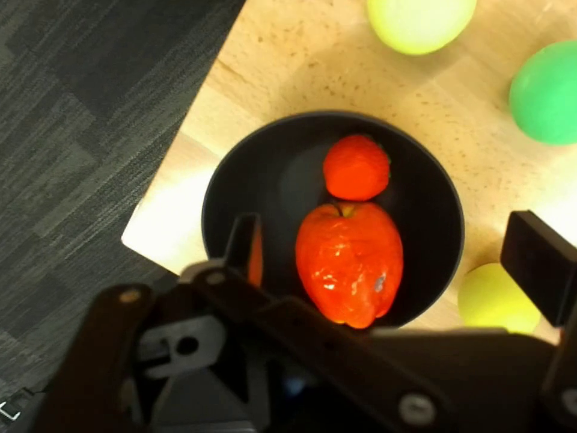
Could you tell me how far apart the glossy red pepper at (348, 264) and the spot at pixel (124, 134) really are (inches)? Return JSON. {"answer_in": 46.0}
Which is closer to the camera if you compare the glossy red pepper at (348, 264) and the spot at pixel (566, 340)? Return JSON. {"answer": "spot at pixel (566, 340)"}
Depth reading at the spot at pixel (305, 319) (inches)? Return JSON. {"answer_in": 3.5}
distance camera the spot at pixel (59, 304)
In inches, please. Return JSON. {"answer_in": 64.9}
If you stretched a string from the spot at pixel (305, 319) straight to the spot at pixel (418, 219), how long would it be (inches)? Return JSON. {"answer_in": 9.5}
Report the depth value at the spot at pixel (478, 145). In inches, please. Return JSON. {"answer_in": 12.1}
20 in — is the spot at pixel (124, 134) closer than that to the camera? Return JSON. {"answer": false}
